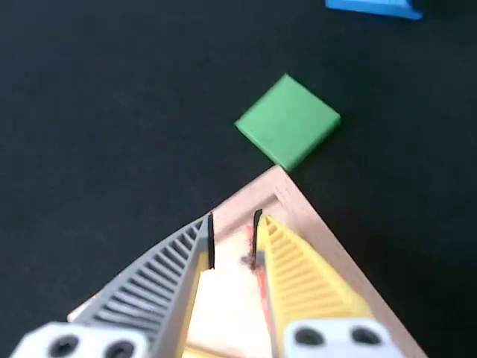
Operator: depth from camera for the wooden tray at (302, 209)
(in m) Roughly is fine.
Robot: 0.15 m
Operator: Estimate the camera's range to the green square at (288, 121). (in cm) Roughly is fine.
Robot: 16 cm
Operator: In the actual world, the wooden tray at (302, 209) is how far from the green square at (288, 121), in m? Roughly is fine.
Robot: 0.04 m
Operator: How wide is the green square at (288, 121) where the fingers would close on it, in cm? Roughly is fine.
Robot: 4 cm
